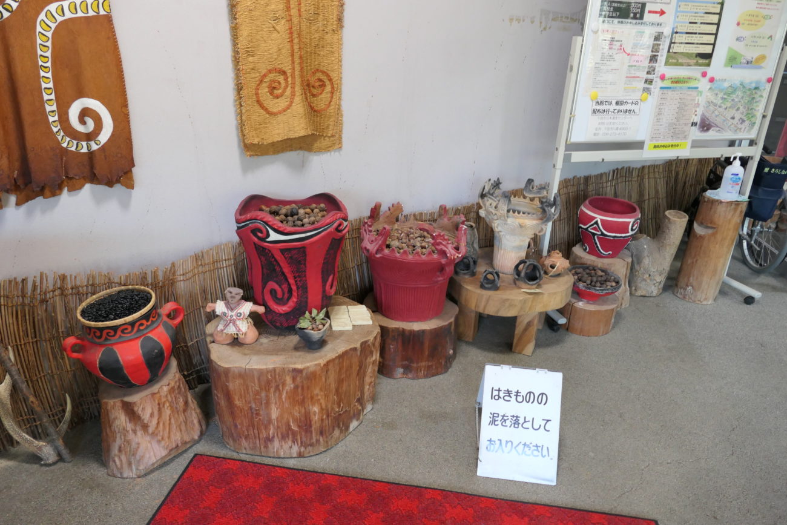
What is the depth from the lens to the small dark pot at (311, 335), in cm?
188.4
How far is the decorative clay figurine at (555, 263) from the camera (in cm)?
262.7
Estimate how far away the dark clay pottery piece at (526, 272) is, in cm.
254.8
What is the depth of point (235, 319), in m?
1.85
